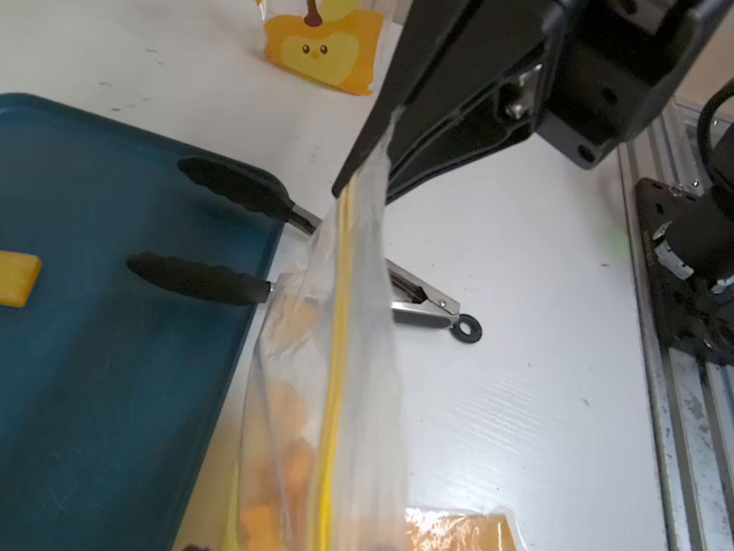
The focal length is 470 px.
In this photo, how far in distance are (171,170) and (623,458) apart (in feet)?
1.26

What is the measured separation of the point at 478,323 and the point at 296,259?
0.471 ft

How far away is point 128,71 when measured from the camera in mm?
427

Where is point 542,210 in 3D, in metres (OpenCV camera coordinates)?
(0.158, -0.055, 0.473)

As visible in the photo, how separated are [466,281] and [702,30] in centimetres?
25.0

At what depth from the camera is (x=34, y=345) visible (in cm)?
25.1

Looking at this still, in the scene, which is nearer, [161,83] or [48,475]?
[48,475]

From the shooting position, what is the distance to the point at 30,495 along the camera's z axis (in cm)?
20.9

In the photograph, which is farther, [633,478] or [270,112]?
[270,112]

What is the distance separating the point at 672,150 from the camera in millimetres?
600

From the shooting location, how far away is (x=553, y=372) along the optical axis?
36.5 cm

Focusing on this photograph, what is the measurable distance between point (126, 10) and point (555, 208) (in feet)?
1.58

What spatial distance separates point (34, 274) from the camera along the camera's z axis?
269mm

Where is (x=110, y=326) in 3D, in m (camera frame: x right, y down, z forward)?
(-0.164, 0.031, 0.273)

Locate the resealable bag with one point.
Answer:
(353, 430)

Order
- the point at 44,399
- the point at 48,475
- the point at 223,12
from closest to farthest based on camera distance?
1. the point at 48,475
2. the point at 44,399
3. the point at 223,12

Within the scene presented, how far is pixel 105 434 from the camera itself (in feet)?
0.78

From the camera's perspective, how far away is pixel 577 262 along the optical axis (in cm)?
44.4
